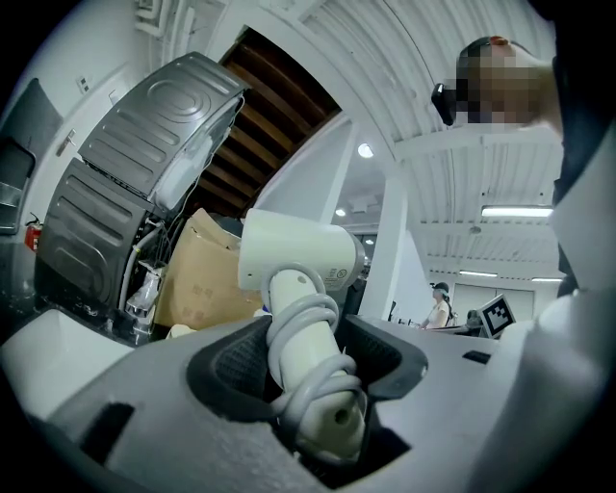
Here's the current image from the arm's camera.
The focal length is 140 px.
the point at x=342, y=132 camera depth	1286 mm
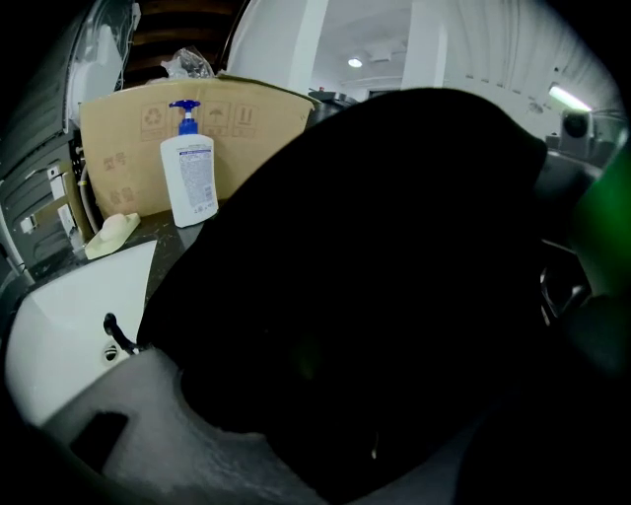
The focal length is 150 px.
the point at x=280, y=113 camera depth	265 mm
